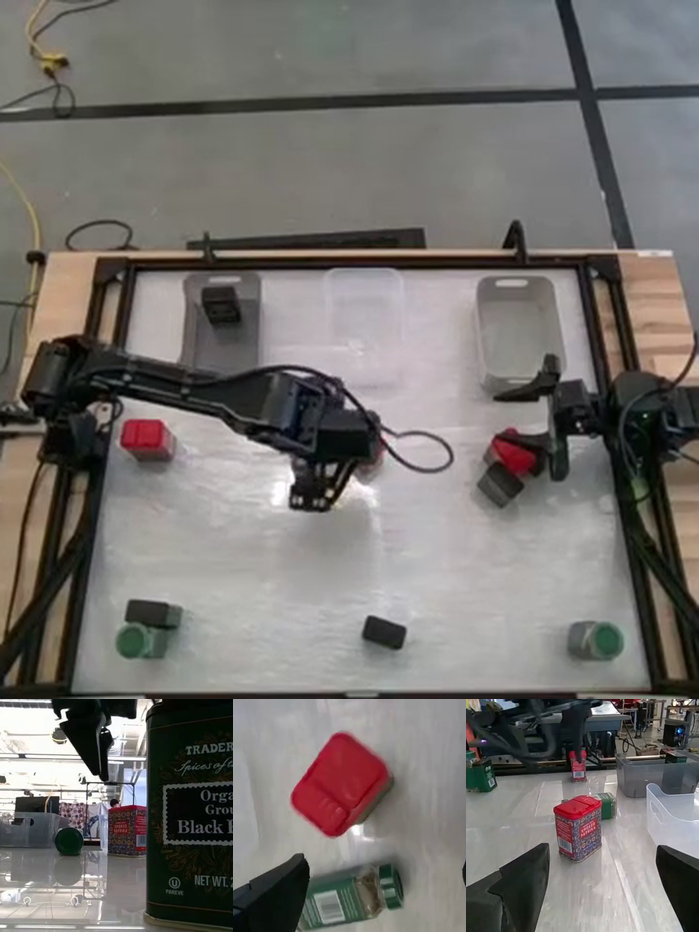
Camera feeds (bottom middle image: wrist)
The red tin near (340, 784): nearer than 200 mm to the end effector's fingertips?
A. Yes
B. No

A

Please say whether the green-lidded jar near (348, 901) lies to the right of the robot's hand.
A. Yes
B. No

B

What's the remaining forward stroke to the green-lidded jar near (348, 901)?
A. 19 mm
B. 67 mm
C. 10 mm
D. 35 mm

B

